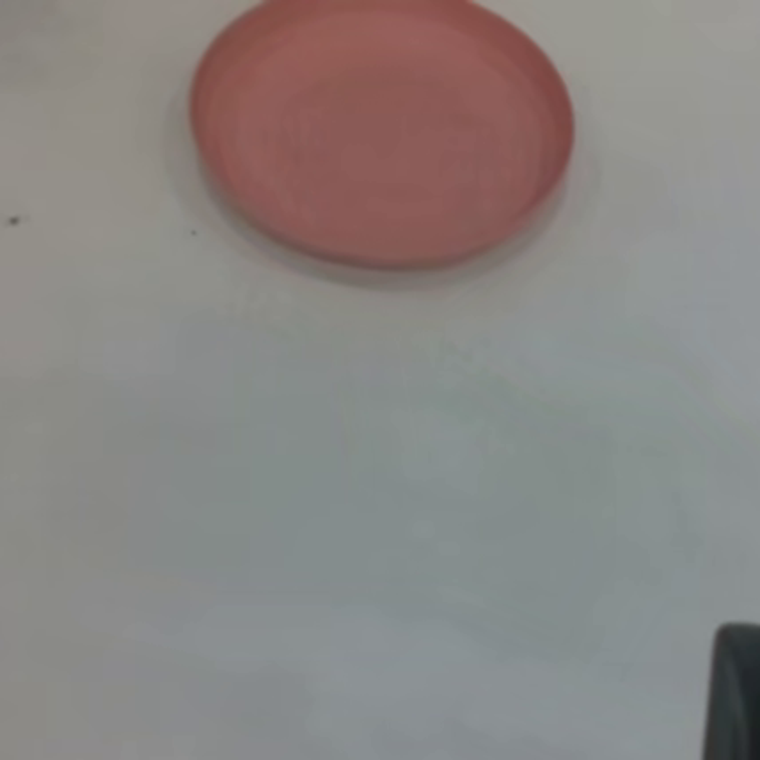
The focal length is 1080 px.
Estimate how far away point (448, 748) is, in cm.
42.5
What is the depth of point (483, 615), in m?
0.455
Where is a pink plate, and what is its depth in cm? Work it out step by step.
Position in the image: (379, 132)
Endpoints: (196, 134), (572, 134)
Span in pixels = 572 - 196 = 376 px
Actual span ≈ 20.1 cm
Depth = focal length * actual span / span in pixels = 1080 * 20.1 / 376 = 57.7 cm
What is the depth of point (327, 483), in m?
0.480
